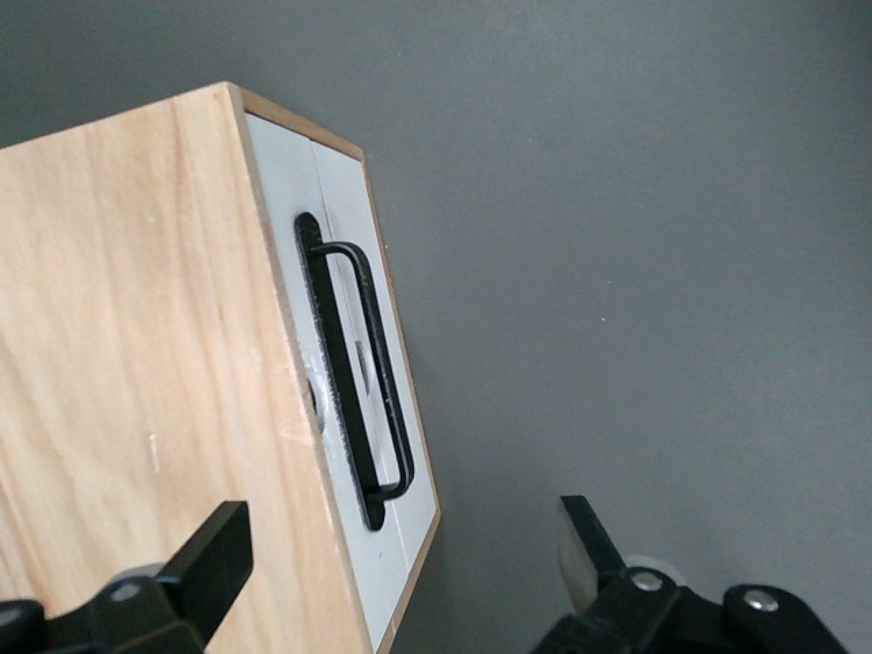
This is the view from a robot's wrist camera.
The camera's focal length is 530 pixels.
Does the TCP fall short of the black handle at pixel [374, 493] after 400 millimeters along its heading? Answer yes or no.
no
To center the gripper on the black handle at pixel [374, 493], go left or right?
left
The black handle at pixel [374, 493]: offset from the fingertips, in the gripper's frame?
32 millimeters to the left, then 54 millimeters down, then 165 millimeters forward
